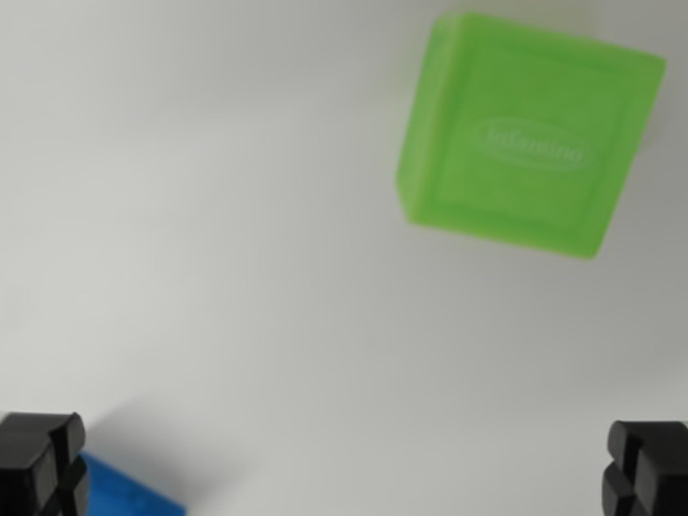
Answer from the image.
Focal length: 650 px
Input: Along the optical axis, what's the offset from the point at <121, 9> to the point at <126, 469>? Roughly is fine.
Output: 5 cm
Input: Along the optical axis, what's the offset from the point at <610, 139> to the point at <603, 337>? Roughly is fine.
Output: 7 cm
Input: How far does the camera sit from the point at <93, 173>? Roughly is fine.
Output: 23 cm
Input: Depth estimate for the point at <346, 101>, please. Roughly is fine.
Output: 22 cm
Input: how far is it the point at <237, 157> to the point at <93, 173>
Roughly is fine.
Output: 5 cm
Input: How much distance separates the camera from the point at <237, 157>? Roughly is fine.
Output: 23 cm
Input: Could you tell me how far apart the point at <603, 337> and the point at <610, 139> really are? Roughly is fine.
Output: 10 cm
